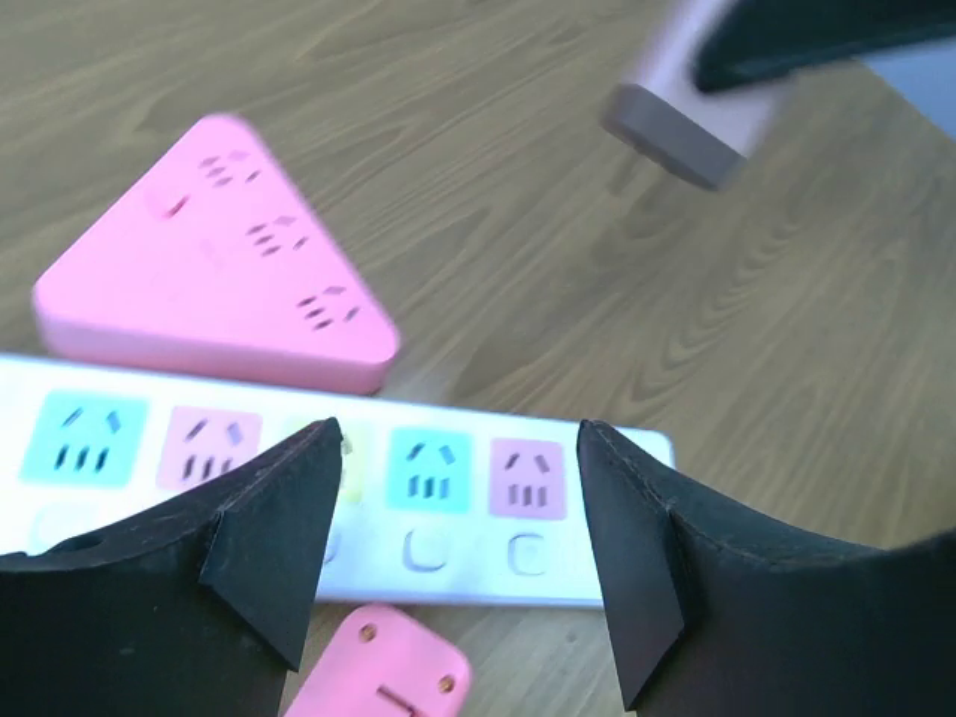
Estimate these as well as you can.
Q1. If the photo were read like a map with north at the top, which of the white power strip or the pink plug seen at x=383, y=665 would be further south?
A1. the pink plug

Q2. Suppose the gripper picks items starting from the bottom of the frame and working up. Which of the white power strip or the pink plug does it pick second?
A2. the white power strip

